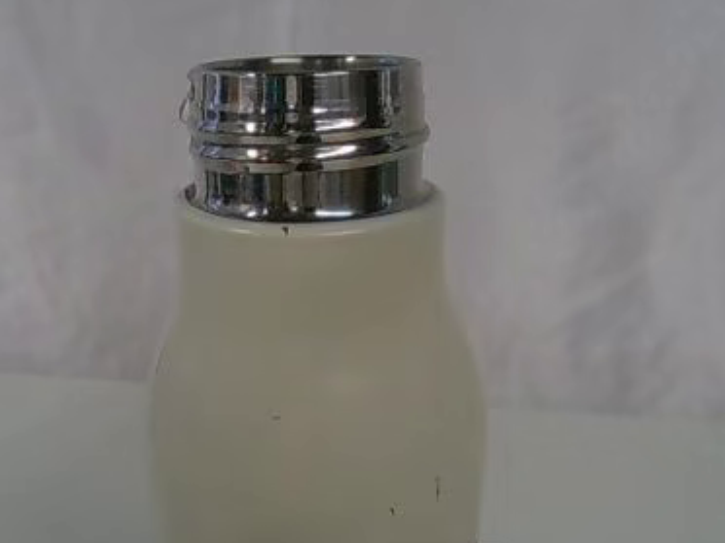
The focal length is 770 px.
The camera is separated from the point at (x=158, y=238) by 536 mm.
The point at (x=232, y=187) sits 124 mm from the camera.
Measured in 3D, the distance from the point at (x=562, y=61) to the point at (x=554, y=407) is 230 mm.
